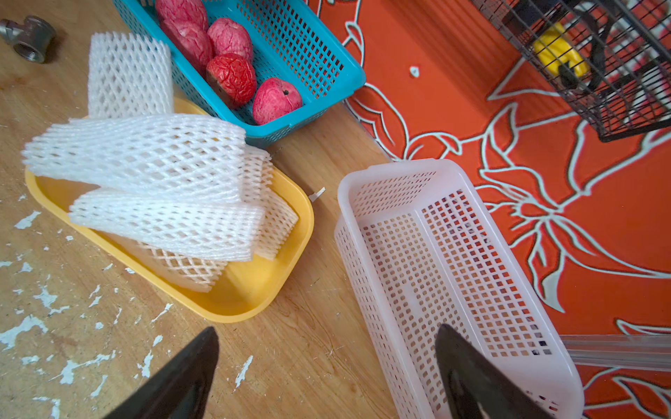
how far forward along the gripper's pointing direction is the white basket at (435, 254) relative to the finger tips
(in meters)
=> 0.293
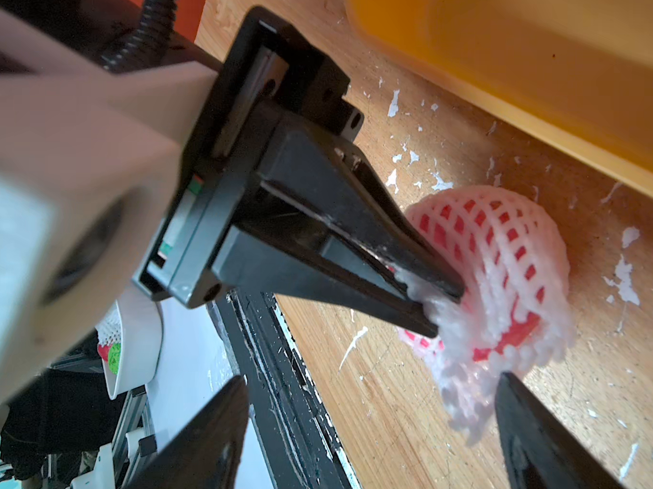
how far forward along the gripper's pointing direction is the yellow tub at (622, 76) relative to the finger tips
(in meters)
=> 0.101
